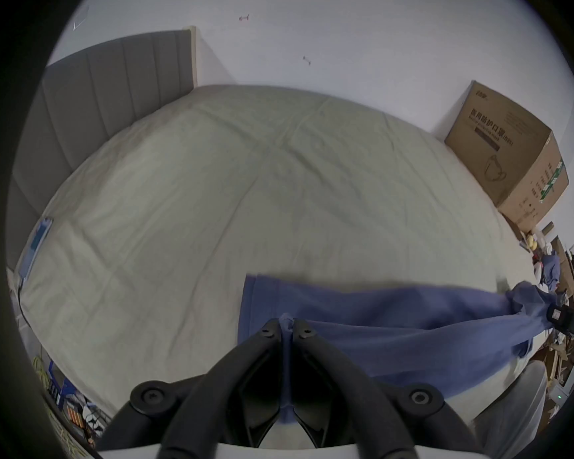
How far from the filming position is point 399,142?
20.18 inches

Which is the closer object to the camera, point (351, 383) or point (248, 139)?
point (351, 383)

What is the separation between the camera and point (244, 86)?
748 millimetres

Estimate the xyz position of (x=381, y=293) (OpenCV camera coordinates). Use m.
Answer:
(0.106, 0.071, 0.186)

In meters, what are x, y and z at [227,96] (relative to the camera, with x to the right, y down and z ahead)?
(-0.232, -0.527, 0.597)

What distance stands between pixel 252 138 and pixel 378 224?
30.0 centimetres

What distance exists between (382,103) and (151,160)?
1059mm

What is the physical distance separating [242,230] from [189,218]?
0.074 meters

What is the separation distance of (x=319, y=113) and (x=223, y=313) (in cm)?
61.6

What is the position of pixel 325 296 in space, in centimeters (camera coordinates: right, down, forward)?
(3.9, 6.7, 17.8)

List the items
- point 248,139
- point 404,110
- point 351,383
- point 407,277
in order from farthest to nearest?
point 404,110 > point 248,139 > point 407,277 > point 351,383

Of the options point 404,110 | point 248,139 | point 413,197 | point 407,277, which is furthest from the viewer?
point 404,110

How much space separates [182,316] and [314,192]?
23.9 centimetres

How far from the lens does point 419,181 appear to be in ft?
1.210

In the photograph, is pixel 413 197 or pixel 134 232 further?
pixel 413 197

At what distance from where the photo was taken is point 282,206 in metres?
0.254

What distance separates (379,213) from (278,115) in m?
0.394

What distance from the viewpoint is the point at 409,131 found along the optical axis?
0.664 metres

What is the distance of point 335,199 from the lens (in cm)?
27.8

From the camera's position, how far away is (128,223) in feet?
0.676

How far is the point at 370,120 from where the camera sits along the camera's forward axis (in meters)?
0.602

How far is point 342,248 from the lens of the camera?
8.87 inches
